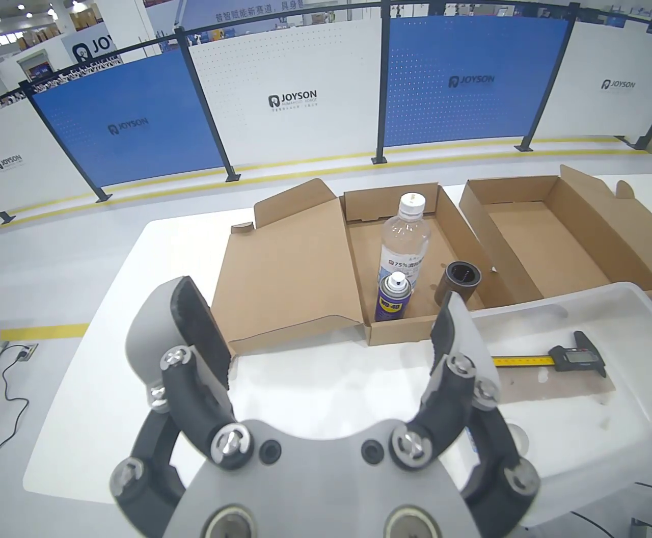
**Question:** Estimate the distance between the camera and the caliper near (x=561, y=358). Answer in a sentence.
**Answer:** Judging by eye, the caliper near (x=561, y=358) is 317 mm from the camera.

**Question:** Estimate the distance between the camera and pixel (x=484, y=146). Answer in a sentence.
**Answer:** Judging by eye, pixel (x=484, y=146) is 2380 mm from the camera.

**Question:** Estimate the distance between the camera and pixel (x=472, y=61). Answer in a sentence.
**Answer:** Judging by eye, pixel (x=472, y=61) is 1815 mm from the camera.

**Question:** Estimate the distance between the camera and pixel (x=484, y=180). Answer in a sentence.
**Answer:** Judging by eye, pixel (x=484, y=180) is 511 mm from the camera.

